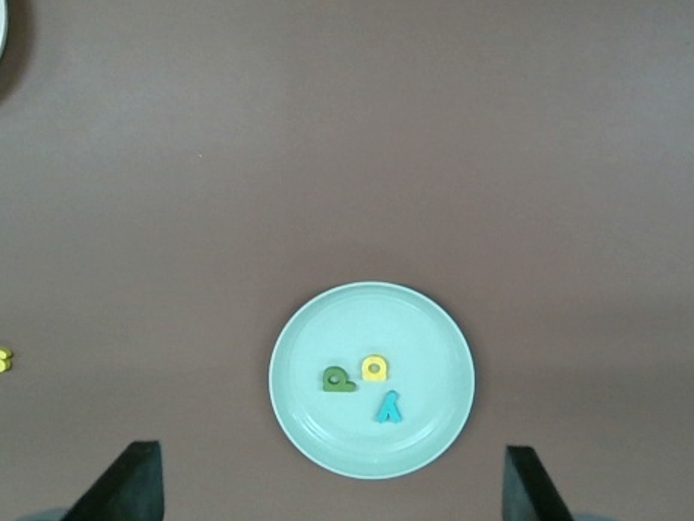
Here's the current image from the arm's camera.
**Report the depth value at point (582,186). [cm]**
The camera is 54.7 centimetres from point (582,186).

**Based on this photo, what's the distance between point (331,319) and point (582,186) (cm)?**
Close to 27.6 centimetres.

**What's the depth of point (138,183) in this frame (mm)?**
That's 579 millimetres.

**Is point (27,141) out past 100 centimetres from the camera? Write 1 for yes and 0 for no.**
0

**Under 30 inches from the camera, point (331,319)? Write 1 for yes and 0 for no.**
1

